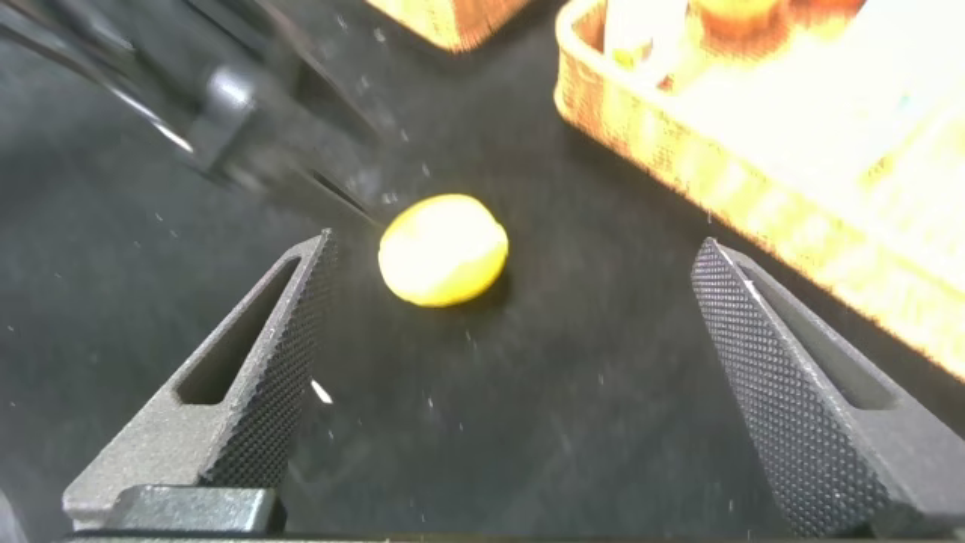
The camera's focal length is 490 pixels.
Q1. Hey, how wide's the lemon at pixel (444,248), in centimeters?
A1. 8.1

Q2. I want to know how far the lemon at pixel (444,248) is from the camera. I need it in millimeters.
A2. 303

